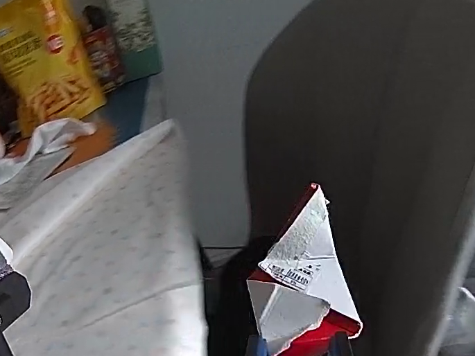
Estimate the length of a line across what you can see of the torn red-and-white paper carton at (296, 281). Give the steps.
Real size: about 3.5 cm
Endpoints: (250, 295), (341, 269)
Size in pixels = sqrt((341 - 250)^2 + (295 - 269)^2) = 95 px
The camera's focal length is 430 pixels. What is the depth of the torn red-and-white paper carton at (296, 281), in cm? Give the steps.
Distance from the camera = focal length * real size / size in pixels = 430 * 3.5 / 95 = 15.8 cm
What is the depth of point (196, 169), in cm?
112.6
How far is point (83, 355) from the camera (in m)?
0.294
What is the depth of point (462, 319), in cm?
93.5
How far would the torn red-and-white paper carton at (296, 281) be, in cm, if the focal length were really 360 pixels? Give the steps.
Distance from the camera = focal length * real size / size in pixels = 360 * 3.5 / 95 = 13.3 cm
